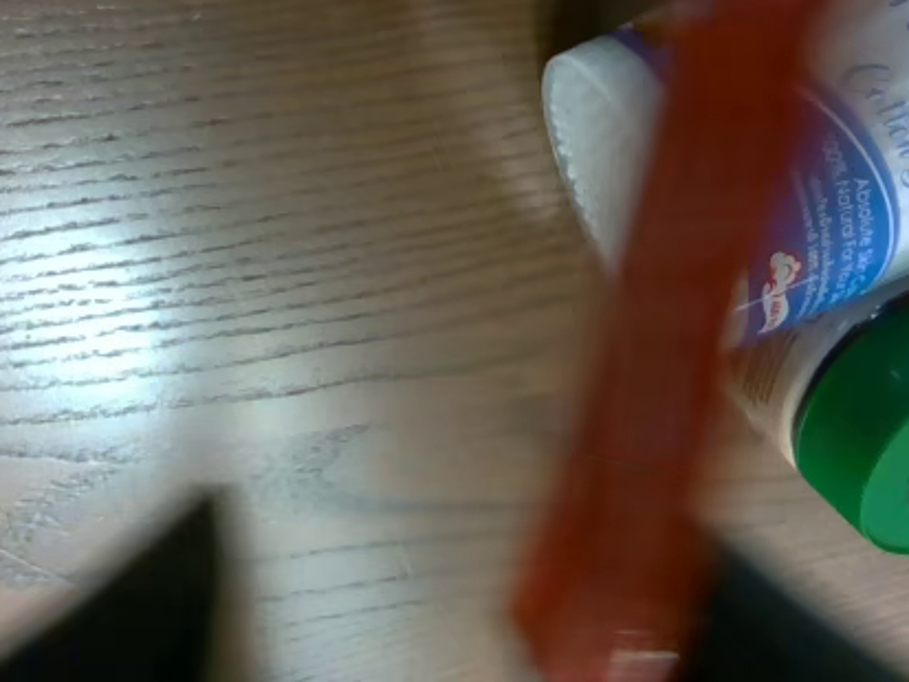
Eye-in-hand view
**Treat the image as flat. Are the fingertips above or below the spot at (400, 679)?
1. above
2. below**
1

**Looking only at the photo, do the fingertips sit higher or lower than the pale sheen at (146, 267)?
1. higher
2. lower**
2

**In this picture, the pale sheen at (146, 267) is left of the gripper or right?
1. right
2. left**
2

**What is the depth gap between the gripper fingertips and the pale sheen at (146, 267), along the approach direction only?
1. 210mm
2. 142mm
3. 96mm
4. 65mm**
3

